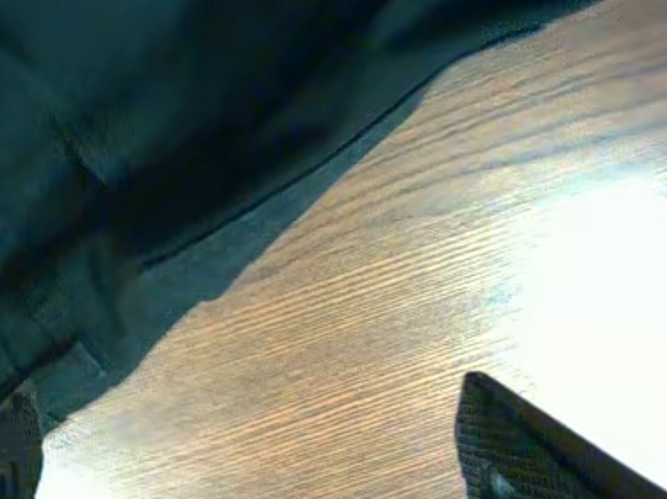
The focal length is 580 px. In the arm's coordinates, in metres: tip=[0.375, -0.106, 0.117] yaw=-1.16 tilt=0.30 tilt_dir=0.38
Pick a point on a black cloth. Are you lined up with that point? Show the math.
Black cloth: pixel (40, 81)
Spot straight below the gripper: (247, 238)
Offset right in the image: about -0.074 m
Offset up in the image: about 0.057 m
Image right, in the arm's axes = (cos(yaw), sin(yaw)) = (cos(-1.16), sin(-1.16)) = (0.399, -0.917)
Image up, in the arm's axes = (-sin(yaw), cos(yaw)) = (0.917, 0.399)
Move = offset right * image right + offset up * image up = -0.074 * (0.399, -0.917) + 0.057 * (0.917, 0.399) = (0.023, 0.091) m
Target = tip + move = (0.375, -0.106) + (0.023, 0.091) = (0.398, -0.015) m
Distance to move = sqrt(0.023^2 + 0.091^2) = 0.094 m
Lined up (within 0.02 m)? 0.094 >= 0.02, so no
